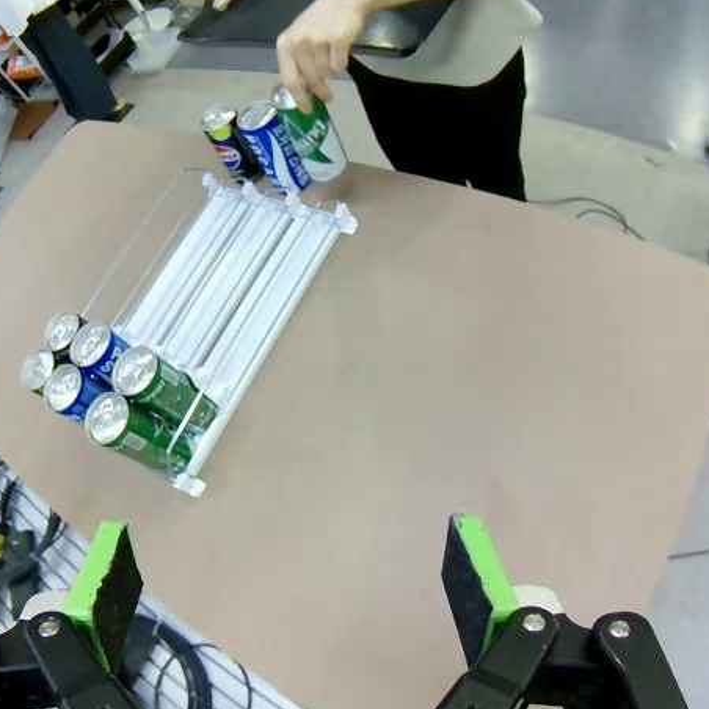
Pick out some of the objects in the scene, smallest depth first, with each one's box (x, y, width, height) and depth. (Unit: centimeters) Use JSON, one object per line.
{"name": "blue soda can", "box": [44, 364, 66, 58], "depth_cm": 55.2}
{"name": "blue soda can", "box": [69, 323, 61, 63], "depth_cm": 56.3}
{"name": "blue soda can", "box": [238, 100, 73, 91], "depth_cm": 64.2}
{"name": "white can rack", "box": [83, 169, 275, 328], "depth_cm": 73.0}

